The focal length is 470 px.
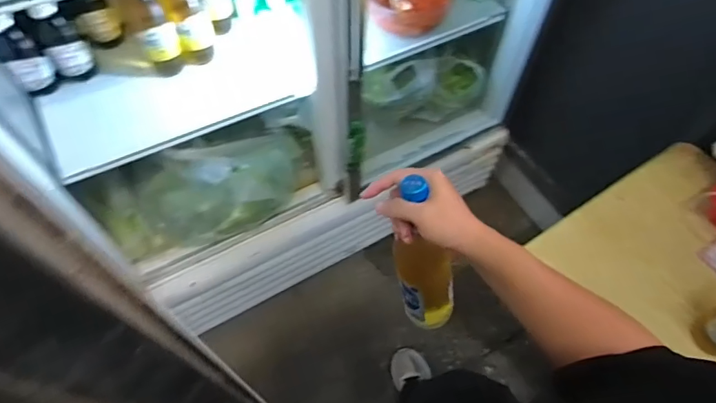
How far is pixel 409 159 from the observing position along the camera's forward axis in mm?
1378

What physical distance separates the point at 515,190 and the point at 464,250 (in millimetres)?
1283

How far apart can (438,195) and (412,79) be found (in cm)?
75.7

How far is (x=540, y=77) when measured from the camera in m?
1.425

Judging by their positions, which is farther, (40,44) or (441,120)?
(441,120)

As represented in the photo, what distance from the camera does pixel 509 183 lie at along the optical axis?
1.674 meters

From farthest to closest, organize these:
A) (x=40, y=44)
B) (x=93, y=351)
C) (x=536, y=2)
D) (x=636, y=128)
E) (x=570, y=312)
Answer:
(x=636, y=128), (x=536, y=2), (x=40, y=44), (x=570, y=312), (x=93, y=351)

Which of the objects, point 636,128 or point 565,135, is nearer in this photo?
point 636,128

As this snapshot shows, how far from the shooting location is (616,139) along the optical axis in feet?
4.221

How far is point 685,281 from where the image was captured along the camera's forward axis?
2.799ft

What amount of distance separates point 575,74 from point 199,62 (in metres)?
1.011

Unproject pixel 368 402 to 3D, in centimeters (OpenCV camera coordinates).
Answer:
(3.2, 57.5, 135.1)

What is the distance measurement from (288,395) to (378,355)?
285 mm

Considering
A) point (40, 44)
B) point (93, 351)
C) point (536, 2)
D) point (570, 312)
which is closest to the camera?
point (93, 351)

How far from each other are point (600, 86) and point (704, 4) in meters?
0.383

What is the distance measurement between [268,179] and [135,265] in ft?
1.240

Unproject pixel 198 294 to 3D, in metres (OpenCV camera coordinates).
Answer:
(-0.404, 0.238, 1.225)

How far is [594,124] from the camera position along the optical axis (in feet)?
4.365

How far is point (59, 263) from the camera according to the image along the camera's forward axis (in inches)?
5.56

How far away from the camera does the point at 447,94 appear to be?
1322mm

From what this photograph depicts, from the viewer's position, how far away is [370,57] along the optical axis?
1.128 metres

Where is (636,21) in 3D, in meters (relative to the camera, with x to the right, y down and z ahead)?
(0.660, -0.425, 1.075)

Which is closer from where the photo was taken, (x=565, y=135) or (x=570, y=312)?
(x=570, y=312)
